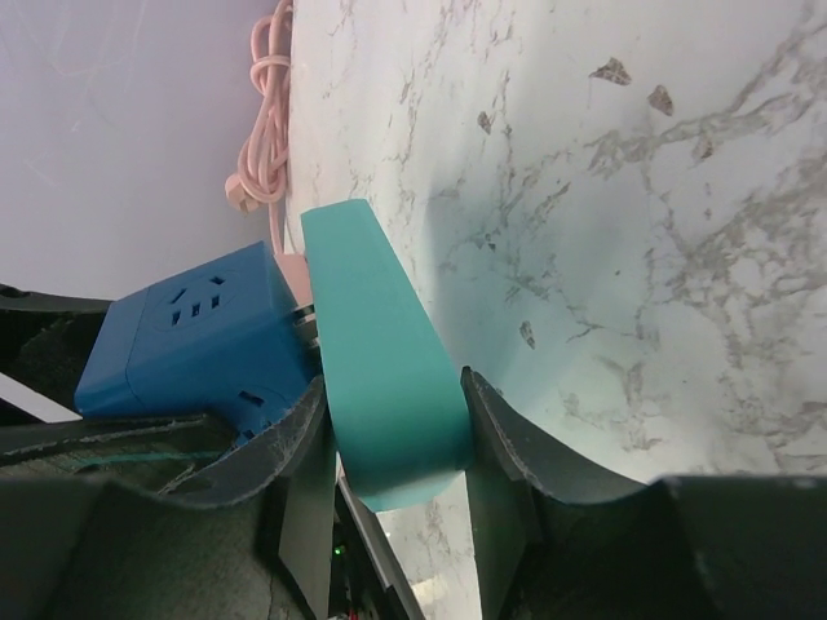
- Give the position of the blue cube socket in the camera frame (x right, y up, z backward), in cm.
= (-5.7, -0.8, -13.9)
